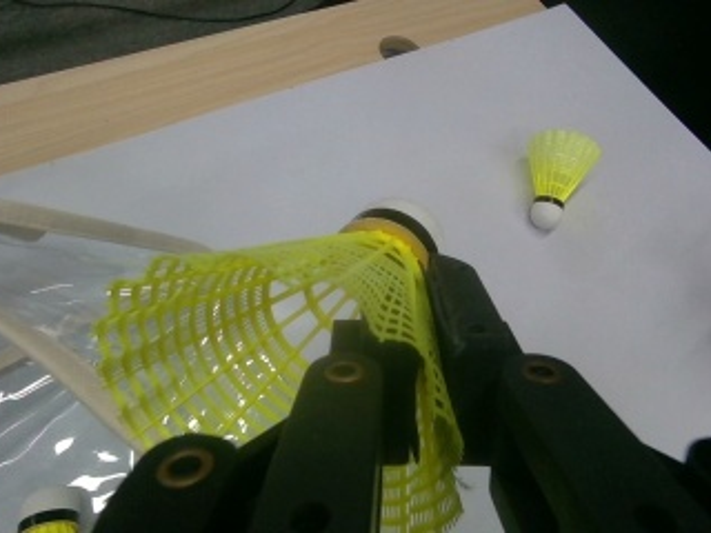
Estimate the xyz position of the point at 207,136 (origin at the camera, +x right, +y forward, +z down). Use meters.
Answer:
(-0.119, 0.388, -0.105)

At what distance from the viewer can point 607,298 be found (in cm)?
41.3

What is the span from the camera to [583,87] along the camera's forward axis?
530mm

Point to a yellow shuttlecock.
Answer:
(274,334)

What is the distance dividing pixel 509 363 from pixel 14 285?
1.089 ft

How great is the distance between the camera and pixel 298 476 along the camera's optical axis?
53 mm

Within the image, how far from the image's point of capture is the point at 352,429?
6.1 centimetres

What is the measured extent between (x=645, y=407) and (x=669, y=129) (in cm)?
33.5

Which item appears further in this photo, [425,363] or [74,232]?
[74,232]

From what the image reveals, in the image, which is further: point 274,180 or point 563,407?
point 274,180

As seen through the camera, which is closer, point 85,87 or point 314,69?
point 85,87

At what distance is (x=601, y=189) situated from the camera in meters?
0.468

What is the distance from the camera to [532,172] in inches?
17.07

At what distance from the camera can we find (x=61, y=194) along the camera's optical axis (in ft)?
1.114

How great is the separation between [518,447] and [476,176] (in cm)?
39.6

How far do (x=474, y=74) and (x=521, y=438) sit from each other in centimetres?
50.0

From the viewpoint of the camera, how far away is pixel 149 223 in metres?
0.346

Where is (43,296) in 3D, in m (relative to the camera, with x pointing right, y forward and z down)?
(-0.197, 0.306, 0.019)
